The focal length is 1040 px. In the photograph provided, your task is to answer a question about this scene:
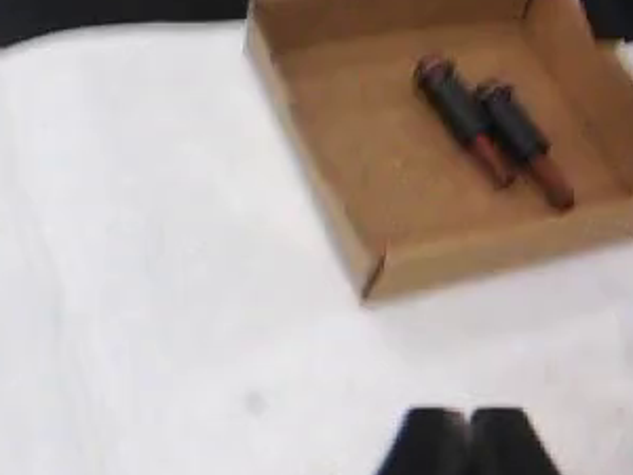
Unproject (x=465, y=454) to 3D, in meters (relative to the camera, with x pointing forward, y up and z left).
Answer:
(0.101, -0.021, -0.014)

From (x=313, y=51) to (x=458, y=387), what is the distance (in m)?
0.18

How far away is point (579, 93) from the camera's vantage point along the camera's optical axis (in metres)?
0.49

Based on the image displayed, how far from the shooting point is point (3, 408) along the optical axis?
0.37 m

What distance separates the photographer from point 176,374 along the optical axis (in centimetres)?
38.8

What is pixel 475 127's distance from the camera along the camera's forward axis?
46.0 cm

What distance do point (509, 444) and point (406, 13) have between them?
41.3 cm

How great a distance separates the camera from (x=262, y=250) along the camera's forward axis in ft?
1.39

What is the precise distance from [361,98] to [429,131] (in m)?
0.04

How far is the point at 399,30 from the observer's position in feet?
1.65

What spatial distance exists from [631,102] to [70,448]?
0.915 ft

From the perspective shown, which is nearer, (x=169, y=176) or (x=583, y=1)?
(x=583, y=1)

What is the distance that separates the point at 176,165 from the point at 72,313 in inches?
3.10

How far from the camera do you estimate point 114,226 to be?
0.42 metres

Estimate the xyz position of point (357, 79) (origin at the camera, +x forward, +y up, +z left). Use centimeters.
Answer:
(48.3, 7.4, -1.9)

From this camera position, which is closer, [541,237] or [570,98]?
[541,237]

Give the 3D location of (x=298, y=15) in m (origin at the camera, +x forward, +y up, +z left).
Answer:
(0.470, 0.100, 0.008)

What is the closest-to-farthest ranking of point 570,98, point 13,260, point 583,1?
point 583,1
point 13,260
point 570,98

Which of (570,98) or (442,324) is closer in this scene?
(442,324)

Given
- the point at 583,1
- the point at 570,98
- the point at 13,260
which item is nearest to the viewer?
the point at 583,1

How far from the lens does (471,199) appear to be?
45.4 centimetres

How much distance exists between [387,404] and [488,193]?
0.12 m

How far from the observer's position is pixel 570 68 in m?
0.50
